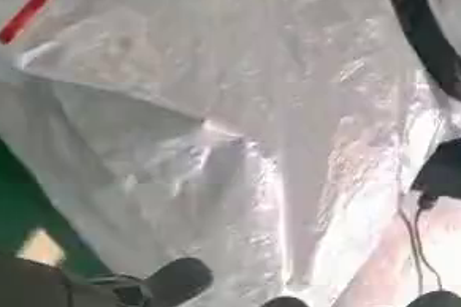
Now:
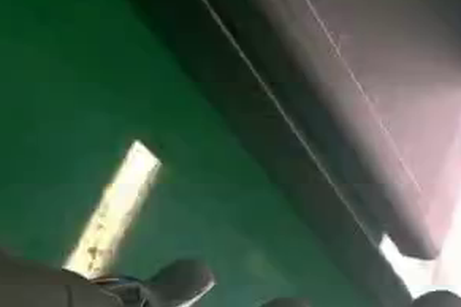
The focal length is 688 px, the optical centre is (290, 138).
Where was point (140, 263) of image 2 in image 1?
out of view
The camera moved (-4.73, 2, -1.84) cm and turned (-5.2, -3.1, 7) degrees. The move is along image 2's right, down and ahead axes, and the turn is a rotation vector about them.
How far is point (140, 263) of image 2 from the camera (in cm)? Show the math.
In image 1: out of view, so can't triangulate
Depth: about 38.6 cm
